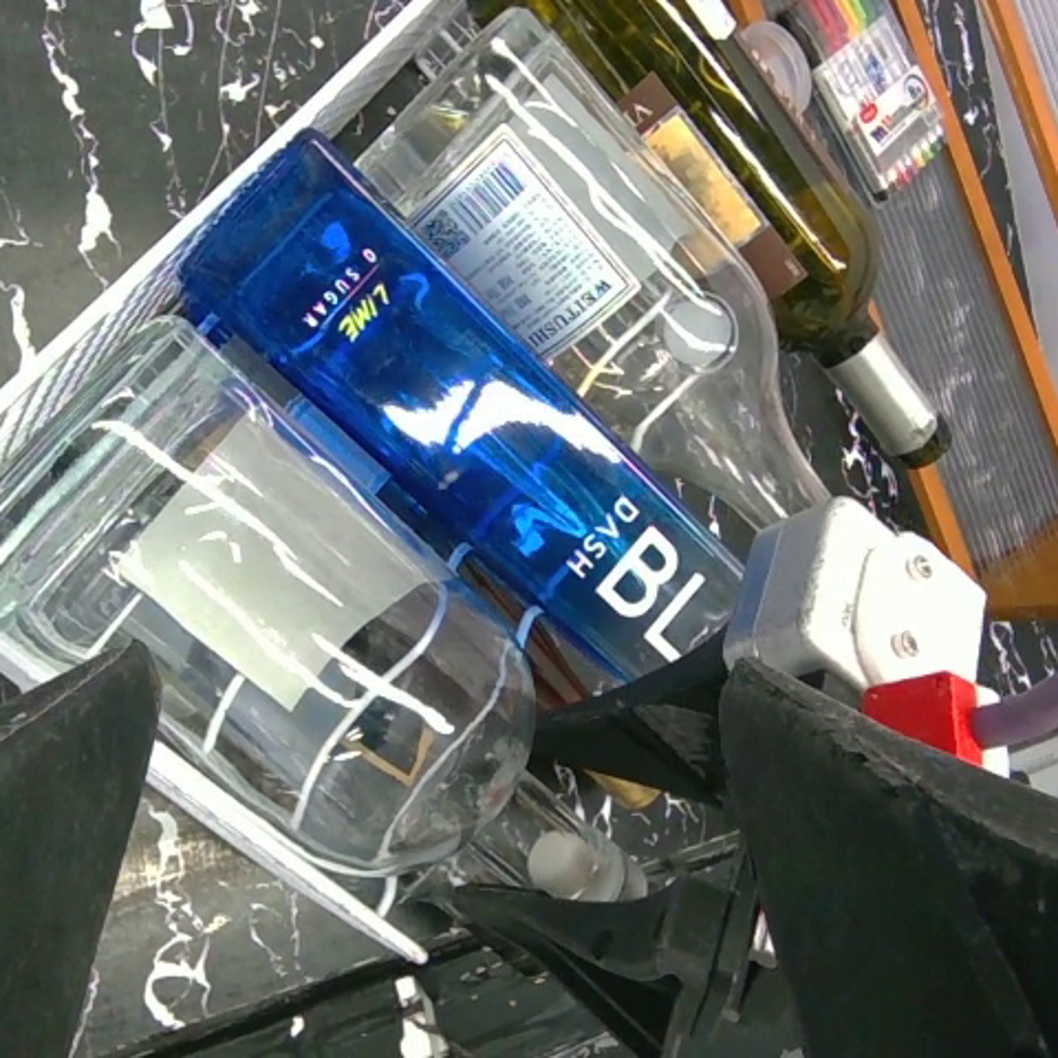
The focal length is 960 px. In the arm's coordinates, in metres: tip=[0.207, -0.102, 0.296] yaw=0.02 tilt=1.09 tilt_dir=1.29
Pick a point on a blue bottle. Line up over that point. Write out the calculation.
Blue bottle: at (309, 276)
Going straight down, the gripper lands at: (97, 659)
Error right in the image ≈ 0.023 m
Error up in the image ≈ 0.110 m
Image right, in the arm's axes = (cos(yaw), sin(yaw)) = (cos(0.02), sin(0.02)) = (1.000, 0.020)
Image up, in the arm's axes = (-sin(yaw), cos(yaw)) = (-0.020, 1.000)
Move = error right × image right + error up × image up = 0.023 × (1.000, 0.020) + 0.110 × (-0.020, 1.000) = (0.021, 0.110) m
New position = tip + move = (0.207, -0.102) + (0.021, 0.110) = (0.228, 0.008) m
Length of the move = √(0.021² + 0.110²) = 0.112 m
Lined up to begin with (within 0.02 m)? 0.112 ≥ 0.02, so no
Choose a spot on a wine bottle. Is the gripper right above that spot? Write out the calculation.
Wine bottle: at (660, 49)
Going straight down, the gripper lands at: (97, 659)
Error right in the image ≈ 0.153 m
Error up in the image ≈ 0.221 m
Image right, in the arm's axes = (cos(yaw), sin(yaw)) = (cos(0.02), sin(0.02)) = (1.000, 0.020)
Image up, in the arm's axes = (-sin(yaw), cos(yaw)) = (-0.020, 1.000)
Move = error right × image right + error up × image up = 0.153 × (1.000, 0.020) + 0.221 × (-0.020, 1.000) = (0.149, 0.224) m
New position = tip + move = (0.207, -0.102) + (0.149, 0.224) = (0.356, 0.122) m
Length of the move = √(0.149² + 0.224²) = 0.269 m
Lined up (within 0.02 m)? 0.269 ≥ 0.02, so no
